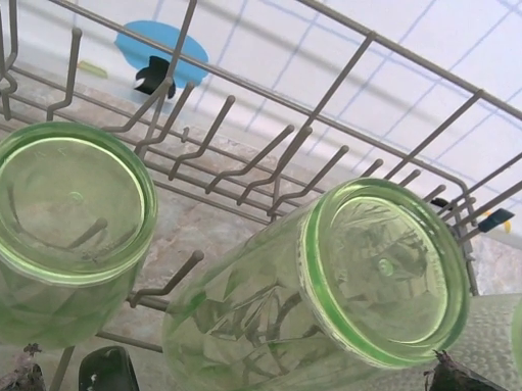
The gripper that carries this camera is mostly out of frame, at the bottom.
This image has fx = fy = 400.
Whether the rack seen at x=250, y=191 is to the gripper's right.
Yes
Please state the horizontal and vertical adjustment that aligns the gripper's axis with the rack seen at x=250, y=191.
1.4 centimeters right / 5.1 centimeters down
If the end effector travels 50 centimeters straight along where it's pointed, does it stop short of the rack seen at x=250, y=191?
No
